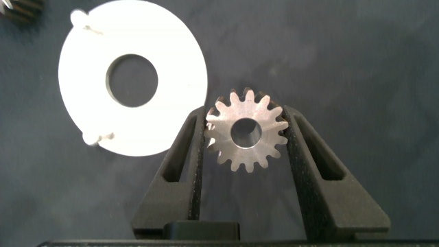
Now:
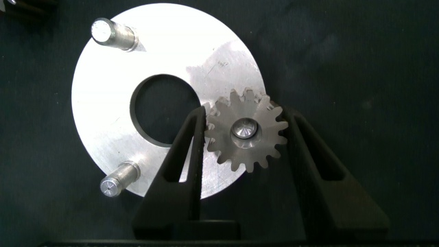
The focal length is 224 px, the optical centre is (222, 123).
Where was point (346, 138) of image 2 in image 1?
hidden
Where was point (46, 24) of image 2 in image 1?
[34, 24]
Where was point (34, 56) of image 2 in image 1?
[24, 49]
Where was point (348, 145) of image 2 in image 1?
hidden
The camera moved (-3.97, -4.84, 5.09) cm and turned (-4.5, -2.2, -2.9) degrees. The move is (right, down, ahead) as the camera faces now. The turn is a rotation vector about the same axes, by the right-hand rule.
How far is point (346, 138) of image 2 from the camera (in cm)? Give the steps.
Match in image 1: hidden, so can't triangulate
Depth ≈ 15.3 cm
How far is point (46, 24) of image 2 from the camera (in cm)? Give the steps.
Match in image 1: (34, 24)
Lens distortion: small
Without the rotation = (34, 24) rotated by (4.5, 2.2, 2.9) degrees = (47, -4)
Shift in y = -4 - 24 = -28 px
Pixels from centre = -4 - 123 = -127 px
Depth = (focal length * move down - pixels from centre * move ahead) / shift = (224 * (-4.84) - (-127) * 5.09) / (-28) = (-1084.16 - (-646.43)) / (-28) = -437.73 / (-28) = 15.6 cm
